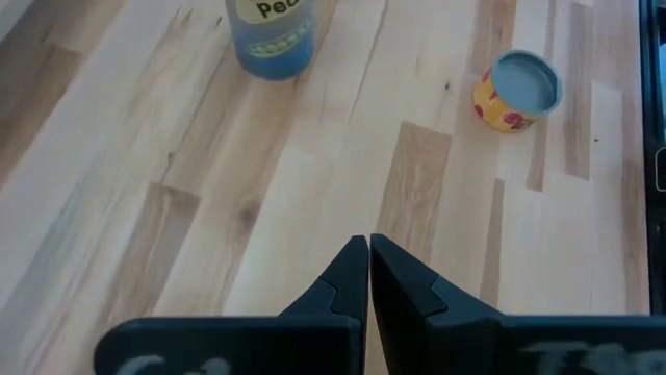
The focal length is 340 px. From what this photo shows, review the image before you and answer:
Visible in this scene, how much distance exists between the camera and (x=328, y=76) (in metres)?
0.297

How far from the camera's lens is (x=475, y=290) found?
0.838 feet

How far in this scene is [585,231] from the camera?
283 millimetres

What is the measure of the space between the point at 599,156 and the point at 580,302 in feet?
0.452

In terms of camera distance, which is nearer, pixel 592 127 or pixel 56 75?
pixel 56 75

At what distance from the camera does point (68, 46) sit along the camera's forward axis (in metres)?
0.273

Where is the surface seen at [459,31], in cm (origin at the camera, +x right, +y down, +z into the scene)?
(12.2, -15.7, 33.2)

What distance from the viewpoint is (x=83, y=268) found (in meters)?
0.225

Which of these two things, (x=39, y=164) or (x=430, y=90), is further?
(x=430, y=90)

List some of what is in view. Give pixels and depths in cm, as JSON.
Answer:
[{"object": "blue-labelled can", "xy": [273, 36], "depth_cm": 24.2}, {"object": "yellow-and-red can", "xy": [517, 90], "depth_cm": 28.8}]

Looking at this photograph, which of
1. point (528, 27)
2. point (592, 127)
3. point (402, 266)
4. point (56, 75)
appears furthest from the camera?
point (528, 27)

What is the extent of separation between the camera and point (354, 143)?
0.280 m

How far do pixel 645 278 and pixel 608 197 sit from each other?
7.1 cm

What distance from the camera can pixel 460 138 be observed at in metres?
0.295

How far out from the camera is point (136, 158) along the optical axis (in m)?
0.253

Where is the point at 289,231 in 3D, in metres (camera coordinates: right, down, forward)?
(-0.035, 0.030, 0.251)

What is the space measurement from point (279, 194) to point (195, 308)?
98 millimetres

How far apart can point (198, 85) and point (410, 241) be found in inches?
8.41
